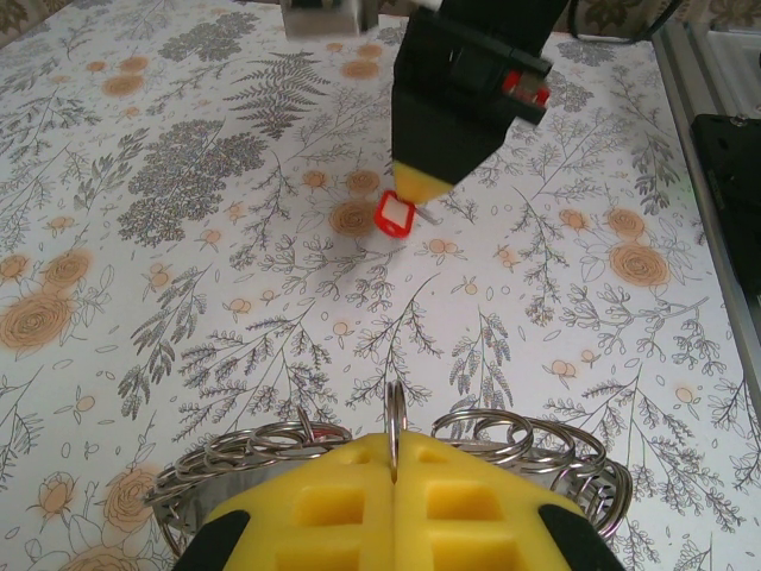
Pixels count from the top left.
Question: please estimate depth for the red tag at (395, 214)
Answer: 26.1 cm

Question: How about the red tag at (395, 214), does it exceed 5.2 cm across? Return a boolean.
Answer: false

